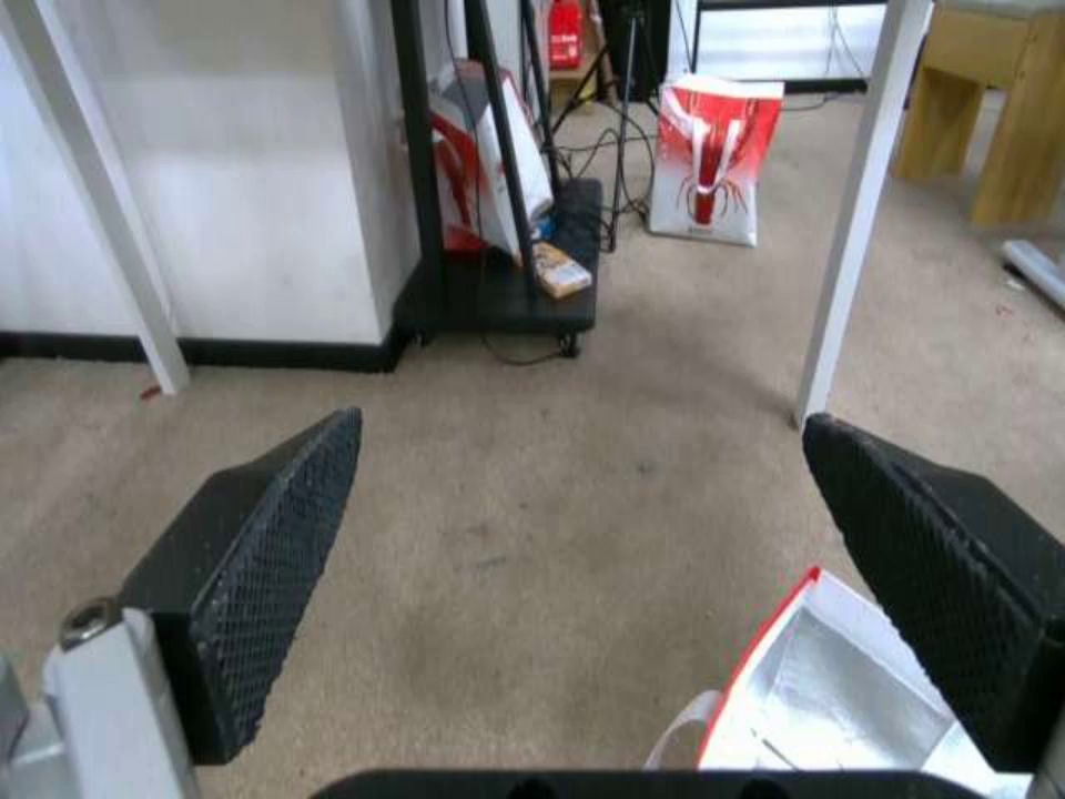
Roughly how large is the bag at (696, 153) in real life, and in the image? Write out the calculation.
Actual size ≈ 26.0 cm
Opposite edges: (656, 148), (760, 163)
Apparent size = √((760 − 656)² + (163 − 148)²) = 105 px
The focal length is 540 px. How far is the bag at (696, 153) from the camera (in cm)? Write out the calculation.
Distance = focal length × actual size / apparent size = 540 × 26.0 / 105 = 133.7 cm
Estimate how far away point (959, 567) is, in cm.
8.0
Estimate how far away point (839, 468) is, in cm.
11.1
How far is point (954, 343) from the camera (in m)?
1.099
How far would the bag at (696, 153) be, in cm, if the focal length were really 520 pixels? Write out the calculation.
Distance = focal length × actual size / apparent size = 520 × 26.0 / 105 = 128.8 cm
